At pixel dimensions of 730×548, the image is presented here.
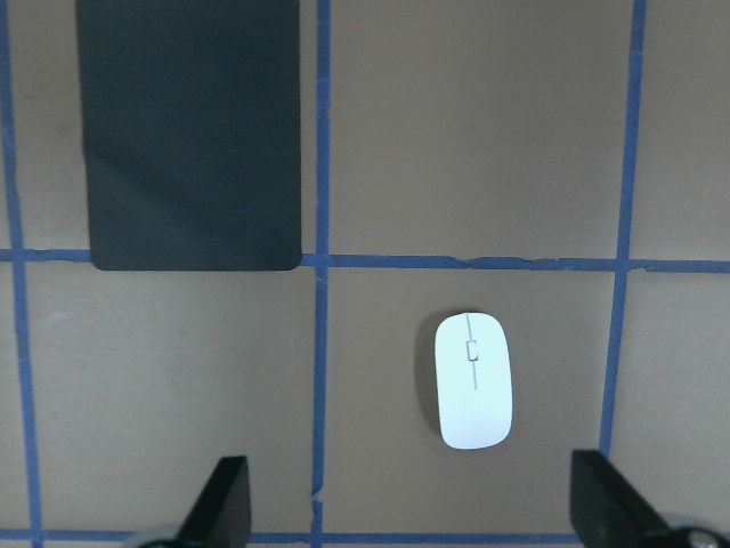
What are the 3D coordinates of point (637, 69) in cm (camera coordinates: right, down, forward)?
(20.6, -15.6, 40.4)

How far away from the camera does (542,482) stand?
1.486 feet

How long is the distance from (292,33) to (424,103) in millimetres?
111

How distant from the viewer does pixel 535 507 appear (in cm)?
45.6

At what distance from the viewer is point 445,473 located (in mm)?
450

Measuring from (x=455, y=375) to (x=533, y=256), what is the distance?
11.3cm

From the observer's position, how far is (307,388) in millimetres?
437

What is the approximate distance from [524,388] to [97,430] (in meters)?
0.35

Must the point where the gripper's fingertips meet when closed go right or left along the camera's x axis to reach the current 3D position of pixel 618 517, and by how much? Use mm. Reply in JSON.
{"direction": "right", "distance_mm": 44}

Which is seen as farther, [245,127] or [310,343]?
[310,343]

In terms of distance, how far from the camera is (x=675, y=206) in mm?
420

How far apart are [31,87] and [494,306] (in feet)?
1.29

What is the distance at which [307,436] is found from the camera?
443 millimetres

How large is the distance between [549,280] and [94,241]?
1.183 ft

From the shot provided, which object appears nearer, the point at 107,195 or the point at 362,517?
the point at 107,195

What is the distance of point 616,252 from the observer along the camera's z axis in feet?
1.39

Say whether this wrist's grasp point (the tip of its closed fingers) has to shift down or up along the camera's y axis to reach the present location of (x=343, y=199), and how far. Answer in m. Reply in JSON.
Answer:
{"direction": "up", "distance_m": 0.116}

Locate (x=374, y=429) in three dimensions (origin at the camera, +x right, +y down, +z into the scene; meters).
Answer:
(0.006, 0.130, 0.443)

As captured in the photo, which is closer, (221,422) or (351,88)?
(351,88)

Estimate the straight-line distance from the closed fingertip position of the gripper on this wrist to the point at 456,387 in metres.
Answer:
0.27

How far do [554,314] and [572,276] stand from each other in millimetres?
33

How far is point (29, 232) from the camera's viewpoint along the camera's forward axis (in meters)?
0.41

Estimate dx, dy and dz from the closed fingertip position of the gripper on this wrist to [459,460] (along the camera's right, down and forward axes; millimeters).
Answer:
(66, 100, 288)

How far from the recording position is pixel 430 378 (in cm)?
43.7

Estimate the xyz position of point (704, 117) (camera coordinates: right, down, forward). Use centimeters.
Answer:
(26.2, -12.2, 41.0)
